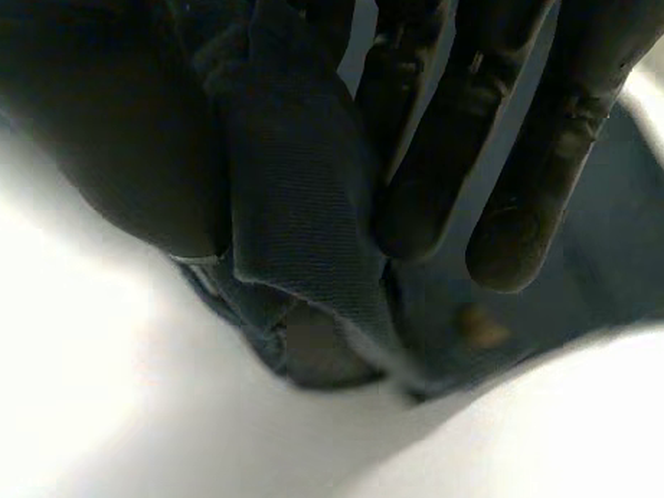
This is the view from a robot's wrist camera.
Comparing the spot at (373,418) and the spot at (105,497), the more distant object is the spot at (373,418).
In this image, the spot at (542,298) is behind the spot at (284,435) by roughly 8.1 centimeters.
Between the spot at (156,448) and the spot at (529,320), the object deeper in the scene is the spot at (529,320).
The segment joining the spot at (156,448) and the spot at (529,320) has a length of 17.1 centimeters.
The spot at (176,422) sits 17.3 centimeters from the camera.
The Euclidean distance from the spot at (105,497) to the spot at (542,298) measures 20.2 centimeters.
